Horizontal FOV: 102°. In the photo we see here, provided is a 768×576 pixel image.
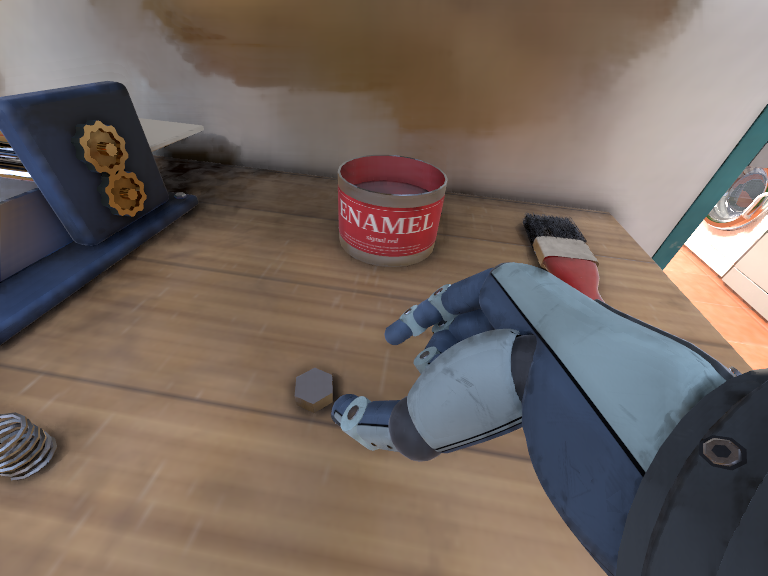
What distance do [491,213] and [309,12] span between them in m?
0.30

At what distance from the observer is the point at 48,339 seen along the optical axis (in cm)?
20.4

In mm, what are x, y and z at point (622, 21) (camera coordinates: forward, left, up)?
(308, -236, 263)

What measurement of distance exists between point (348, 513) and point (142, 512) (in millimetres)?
91

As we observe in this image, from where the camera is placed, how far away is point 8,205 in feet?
0.72

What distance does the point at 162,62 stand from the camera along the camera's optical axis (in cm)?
38.9

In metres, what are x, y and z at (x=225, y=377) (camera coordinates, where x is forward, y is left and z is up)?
(0.192, 0.098, -0.055)

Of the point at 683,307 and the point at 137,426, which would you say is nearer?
the point at 137,426

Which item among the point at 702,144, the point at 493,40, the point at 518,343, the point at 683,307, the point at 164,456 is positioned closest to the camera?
the point at 518,343

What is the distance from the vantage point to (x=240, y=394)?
0.18 m

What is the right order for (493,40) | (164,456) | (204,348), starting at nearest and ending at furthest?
(164,456)
(204,348)
(493,40)

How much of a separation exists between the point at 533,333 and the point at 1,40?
2.299 ft

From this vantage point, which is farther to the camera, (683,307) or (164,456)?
(683,307)

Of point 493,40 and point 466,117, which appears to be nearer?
point 493,40

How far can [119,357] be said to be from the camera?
0.20 meters

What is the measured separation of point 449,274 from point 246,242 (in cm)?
19.9

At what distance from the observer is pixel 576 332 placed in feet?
0.22

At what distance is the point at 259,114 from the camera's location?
1.351 ft

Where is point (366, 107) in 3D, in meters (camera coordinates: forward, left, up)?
(0.388, 0.022, 0.225)

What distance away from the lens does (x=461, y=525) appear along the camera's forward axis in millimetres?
143

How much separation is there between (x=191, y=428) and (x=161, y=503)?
3.4cm

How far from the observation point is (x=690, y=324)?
10.22 inches
